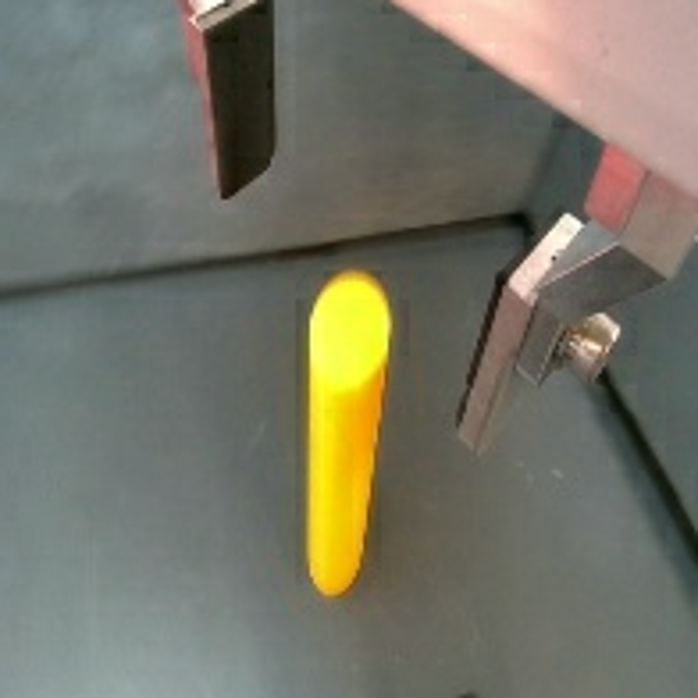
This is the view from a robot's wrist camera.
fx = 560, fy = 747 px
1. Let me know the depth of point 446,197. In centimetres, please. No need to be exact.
34 cm
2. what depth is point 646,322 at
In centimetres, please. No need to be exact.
28 cm
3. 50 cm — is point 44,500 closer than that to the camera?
Yep
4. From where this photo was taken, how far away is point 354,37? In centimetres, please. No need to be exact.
32 cm
